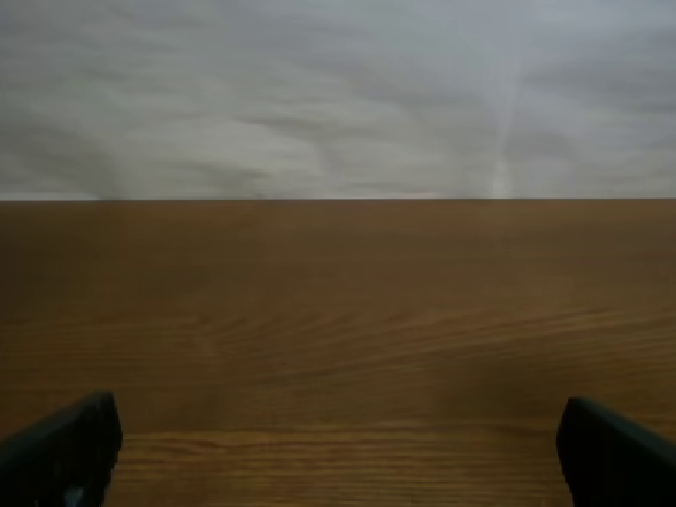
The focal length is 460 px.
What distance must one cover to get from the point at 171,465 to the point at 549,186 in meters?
0.600

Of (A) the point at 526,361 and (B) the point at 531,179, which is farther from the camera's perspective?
(B) the point at 531,179

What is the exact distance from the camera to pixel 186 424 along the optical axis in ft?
1.006

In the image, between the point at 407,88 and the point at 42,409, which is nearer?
the point at 42,409

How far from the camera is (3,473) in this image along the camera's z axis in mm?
67

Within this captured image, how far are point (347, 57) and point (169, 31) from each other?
0.213m

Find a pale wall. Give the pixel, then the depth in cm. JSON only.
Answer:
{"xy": [344, 85], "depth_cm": 57.4}

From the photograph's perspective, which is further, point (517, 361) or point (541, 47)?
point (541, 47)

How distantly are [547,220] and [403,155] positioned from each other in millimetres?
205

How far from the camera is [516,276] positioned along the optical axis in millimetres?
472

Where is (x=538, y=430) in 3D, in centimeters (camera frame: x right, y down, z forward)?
(13.5, 11.9, 30.6)

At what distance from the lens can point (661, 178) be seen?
0.658 m

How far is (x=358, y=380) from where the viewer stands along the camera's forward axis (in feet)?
1.127

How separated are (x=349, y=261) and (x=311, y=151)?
0.193 m

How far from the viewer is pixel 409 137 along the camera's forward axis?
0.612 metres

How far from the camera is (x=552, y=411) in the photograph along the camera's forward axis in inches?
12.59

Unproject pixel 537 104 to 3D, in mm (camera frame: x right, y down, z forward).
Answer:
(260, -194, 596)

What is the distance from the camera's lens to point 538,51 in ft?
1.849
